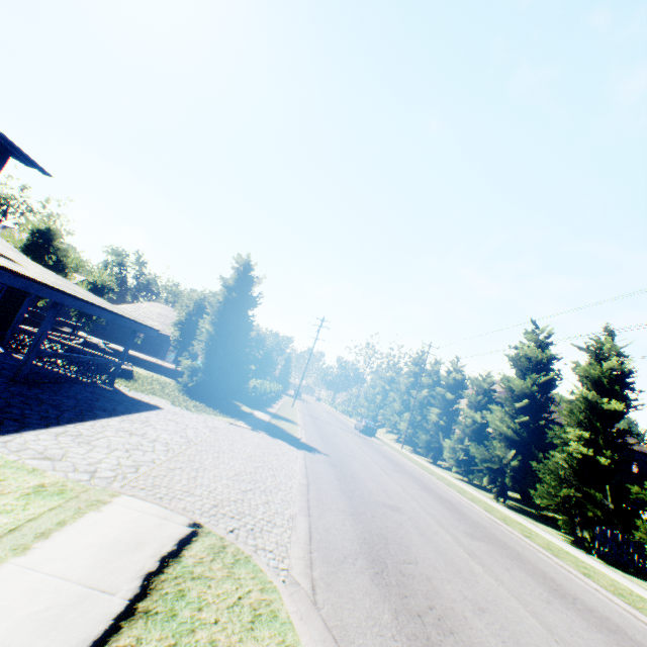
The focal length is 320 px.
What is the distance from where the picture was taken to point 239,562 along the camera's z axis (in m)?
4.44

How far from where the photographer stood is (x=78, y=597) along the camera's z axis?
9.93 feet

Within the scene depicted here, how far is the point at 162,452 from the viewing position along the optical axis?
26.4 ft

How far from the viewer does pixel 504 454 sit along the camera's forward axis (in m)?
20.0

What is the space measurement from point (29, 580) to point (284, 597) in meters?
2.68

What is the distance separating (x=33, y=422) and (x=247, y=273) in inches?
622

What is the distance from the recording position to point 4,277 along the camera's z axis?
7.48m

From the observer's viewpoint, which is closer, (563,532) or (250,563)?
(250,563)

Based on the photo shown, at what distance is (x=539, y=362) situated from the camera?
70.2 ft

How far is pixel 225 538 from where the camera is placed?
4930 mm

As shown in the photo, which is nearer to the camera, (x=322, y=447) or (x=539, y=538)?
(x=539, y=538)

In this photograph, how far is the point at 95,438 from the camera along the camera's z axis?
7.43 m

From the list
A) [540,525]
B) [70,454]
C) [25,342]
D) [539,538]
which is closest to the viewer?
[70,454]

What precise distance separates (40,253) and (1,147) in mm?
21105

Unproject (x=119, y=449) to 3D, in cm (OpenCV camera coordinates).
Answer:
(-458, 283, 727)

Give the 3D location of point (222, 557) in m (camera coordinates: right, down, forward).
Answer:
(-1.37, 3.20, 4.42)

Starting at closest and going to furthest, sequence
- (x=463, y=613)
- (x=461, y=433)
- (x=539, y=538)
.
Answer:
(x=463, y=613) < (x=539, y=538) < (x=461, y=433)

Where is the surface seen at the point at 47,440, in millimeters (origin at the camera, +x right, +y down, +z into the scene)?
(-5492, 2319, 6426)

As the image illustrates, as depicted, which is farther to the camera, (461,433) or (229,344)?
(461,433)

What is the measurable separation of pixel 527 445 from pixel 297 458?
1615 centimetres

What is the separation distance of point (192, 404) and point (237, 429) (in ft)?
11.6

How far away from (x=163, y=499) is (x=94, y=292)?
1062 inches

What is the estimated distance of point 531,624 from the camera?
580 centimetres
